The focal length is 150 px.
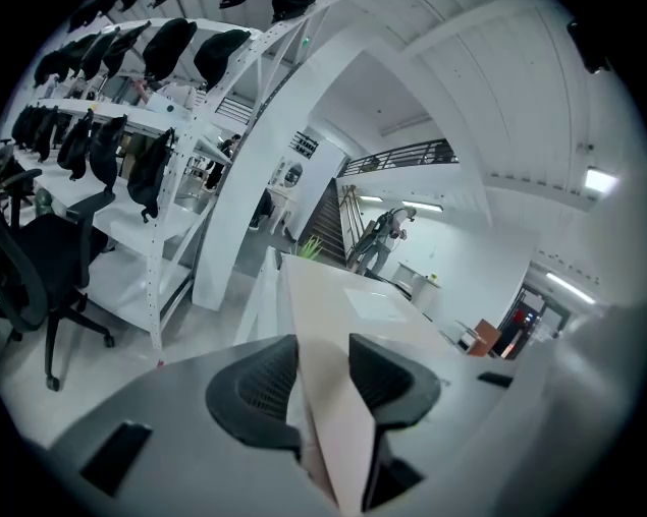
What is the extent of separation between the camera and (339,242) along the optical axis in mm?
4344

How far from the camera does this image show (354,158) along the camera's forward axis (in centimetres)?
641.5

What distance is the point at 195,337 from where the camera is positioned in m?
0.751

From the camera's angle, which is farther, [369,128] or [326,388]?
[369,128]

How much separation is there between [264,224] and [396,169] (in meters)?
3.637

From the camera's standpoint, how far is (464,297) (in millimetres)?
2582

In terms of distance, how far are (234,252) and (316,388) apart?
3.655 feet

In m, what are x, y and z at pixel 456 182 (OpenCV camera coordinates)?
(2.604, -1.492, 2.284)

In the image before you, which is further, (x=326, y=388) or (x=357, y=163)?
(x=357, y=163)

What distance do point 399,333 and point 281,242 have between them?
116.66 inches

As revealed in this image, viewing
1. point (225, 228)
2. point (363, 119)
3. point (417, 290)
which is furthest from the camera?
point (363, 119)

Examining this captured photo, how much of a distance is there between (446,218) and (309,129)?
6306 mm

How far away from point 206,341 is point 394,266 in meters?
4.300

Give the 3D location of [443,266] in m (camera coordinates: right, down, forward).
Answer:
(2.842, 0.173, 3.112)

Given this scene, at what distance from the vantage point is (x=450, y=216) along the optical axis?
3.230m

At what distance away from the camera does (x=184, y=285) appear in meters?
0.905

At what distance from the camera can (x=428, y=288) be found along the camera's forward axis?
2.923m

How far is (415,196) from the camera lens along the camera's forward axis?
3.866 meters

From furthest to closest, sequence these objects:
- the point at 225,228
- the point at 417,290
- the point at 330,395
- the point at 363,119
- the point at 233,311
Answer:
1. the point at 363,119
2. the point at 417,290
3. the point at 233,311
4. the point at 225,228
5. the point at 330,395

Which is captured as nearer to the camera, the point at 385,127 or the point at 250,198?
the point at 250,198

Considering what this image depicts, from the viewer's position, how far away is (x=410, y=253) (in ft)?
12.592

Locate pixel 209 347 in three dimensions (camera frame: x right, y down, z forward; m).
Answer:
(-0.722, 0.564, 0.757)

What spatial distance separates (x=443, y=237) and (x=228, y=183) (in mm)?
4342
